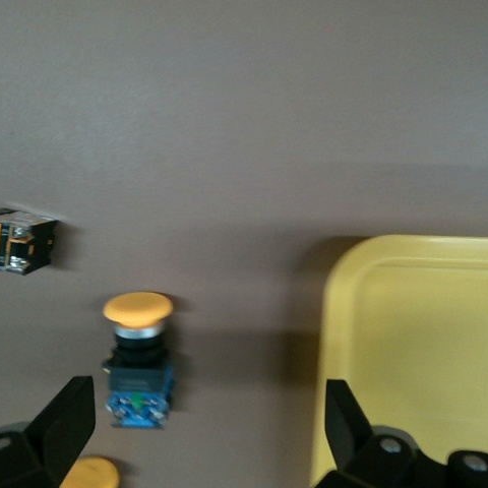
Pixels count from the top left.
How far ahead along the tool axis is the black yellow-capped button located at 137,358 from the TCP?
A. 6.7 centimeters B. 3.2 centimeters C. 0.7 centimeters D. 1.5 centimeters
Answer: A
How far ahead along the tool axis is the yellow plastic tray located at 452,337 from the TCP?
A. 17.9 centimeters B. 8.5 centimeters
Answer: B
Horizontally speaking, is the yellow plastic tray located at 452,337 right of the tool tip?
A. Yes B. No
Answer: A
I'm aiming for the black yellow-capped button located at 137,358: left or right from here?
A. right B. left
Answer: B
